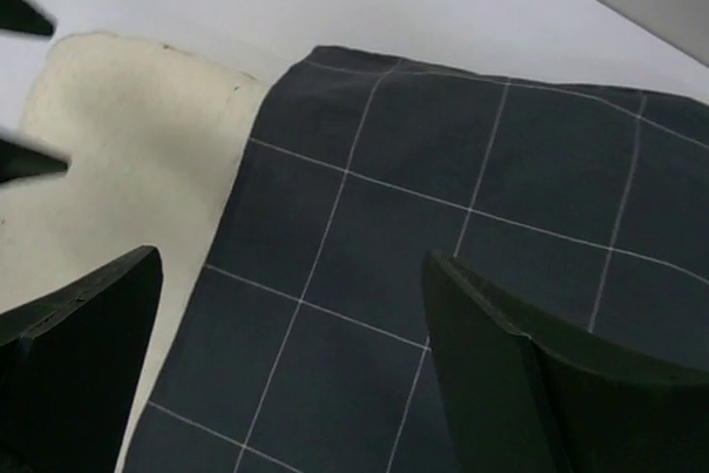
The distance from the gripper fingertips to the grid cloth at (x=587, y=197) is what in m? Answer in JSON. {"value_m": 0.279}
